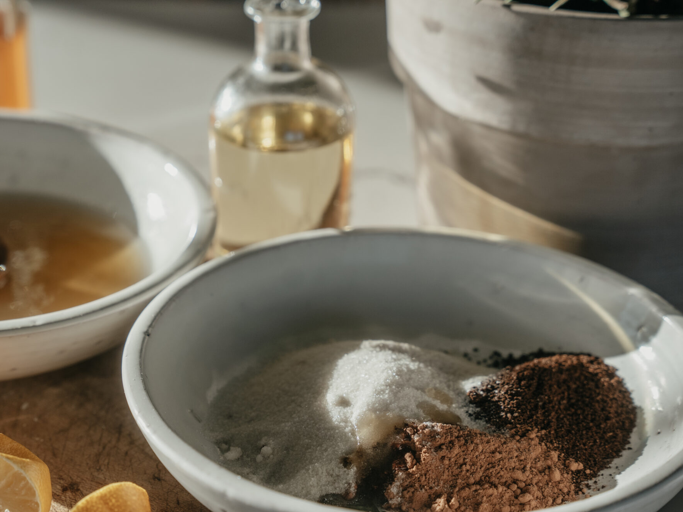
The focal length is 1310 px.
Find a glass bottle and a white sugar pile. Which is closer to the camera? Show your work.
Glass bottle: pixel (280, 130), depth ≈ 59.5 cm
White sugar pile: pixel (333, 410), depth ≈ 47.8 cm
Compare the depths: 47.8 < 59.5
Answer: white sugar pile
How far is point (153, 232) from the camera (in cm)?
60.4
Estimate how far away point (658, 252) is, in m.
0.558
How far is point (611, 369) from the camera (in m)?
0.503
